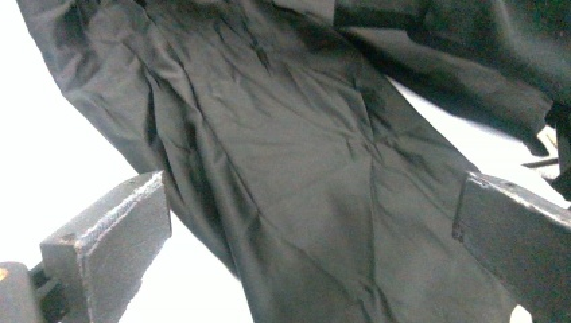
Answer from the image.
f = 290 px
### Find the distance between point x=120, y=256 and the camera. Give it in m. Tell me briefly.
The depth at point x=120, y=256 is 0.061 m.

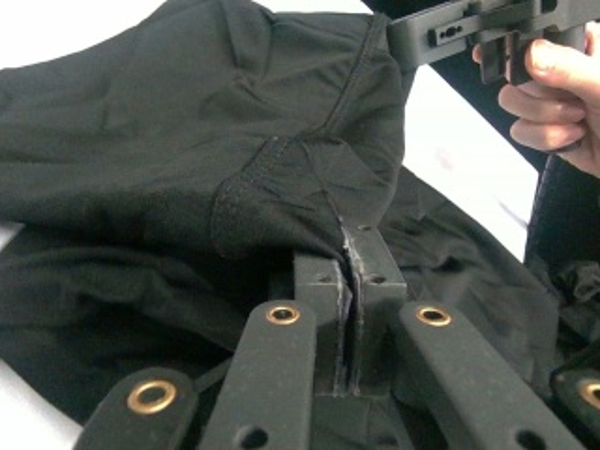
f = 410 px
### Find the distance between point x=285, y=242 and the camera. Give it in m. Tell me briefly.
The depth at point x=285, y=242 is 0.109 m.

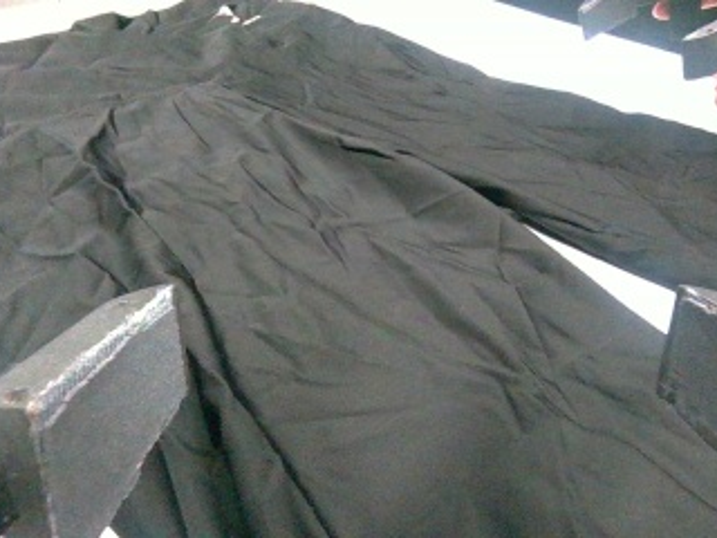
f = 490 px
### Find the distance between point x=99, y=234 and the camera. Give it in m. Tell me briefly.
The depth at point x=99, y=234 is 0.198 m.

